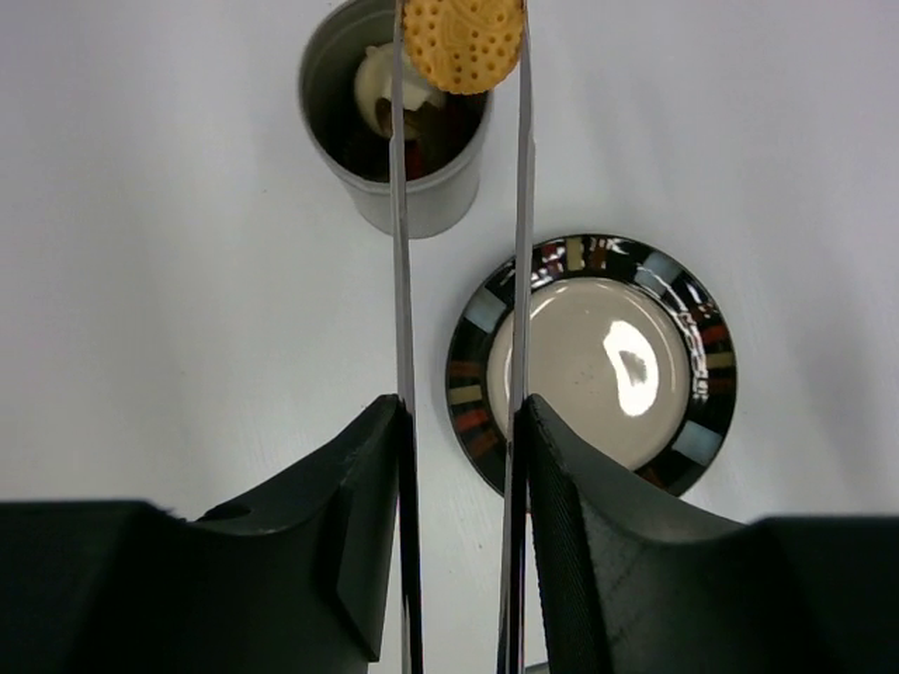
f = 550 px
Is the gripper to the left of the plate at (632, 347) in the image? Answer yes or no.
yes

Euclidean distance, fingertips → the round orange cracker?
about 138 mm

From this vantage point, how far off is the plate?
about 433 mm

